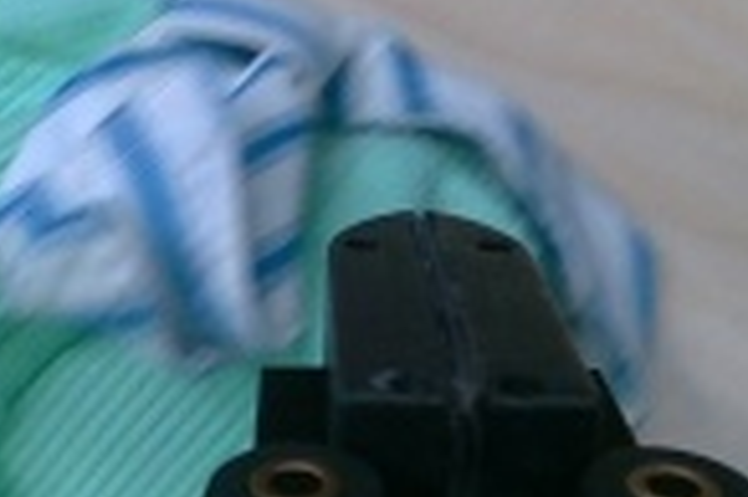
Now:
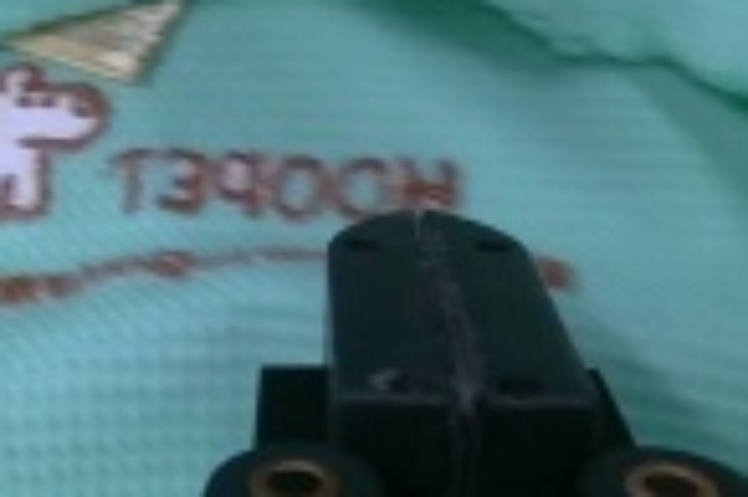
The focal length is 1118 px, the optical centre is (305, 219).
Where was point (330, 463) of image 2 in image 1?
on the gripper
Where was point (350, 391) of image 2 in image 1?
on the gripper
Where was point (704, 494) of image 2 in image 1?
on the gripper
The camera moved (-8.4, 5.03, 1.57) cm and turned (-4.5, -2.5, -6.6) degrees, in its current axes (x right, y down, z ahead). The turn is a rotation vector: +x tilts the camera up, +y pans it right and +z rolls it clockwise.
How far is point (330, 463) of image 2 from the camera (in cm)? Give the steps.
Same point in image 1: it moves with the camera, so can't triangulate
Estimated depth ≈ 7.2 cm
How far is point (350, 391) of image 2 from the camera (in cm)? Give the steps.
Same point in image 1: it moves with the camera, so can't triangulate
Estimated depth ≈ 7.4 cm
